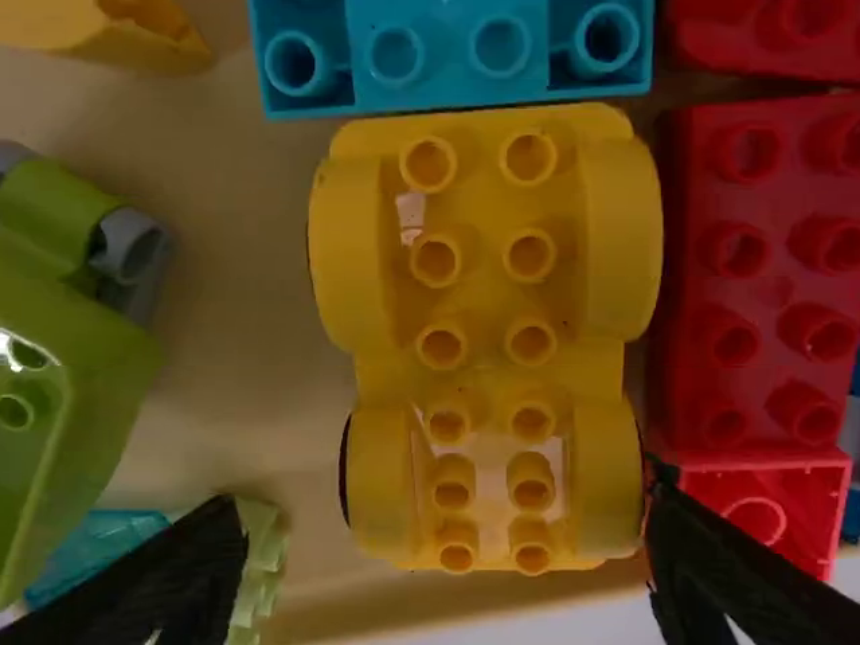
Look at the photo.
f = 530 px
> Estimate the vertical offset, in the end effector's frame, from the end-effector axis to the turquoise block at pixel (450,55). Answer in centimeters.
Up 7.5 cm.
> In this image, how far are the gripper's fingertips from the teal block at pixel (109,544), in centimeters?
10.5 cm.
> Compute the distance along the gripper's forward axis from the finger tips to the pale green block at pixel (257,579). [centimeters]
1.4 cm.
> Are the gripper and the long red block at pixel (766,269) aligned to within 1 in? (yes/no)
No.
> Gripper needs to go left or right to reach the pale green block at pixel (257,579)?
Left.
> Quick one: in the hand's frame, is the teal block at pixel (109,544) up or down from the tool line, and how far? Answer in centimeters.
Down 4.3 cm.
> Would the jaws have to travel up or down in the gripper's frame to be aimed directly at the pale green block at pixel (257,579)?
Down.
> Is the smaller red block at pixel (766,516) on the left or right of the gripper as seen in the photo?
Right.
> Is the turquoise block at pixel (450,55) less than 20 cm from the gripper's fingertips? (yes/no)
Yes.
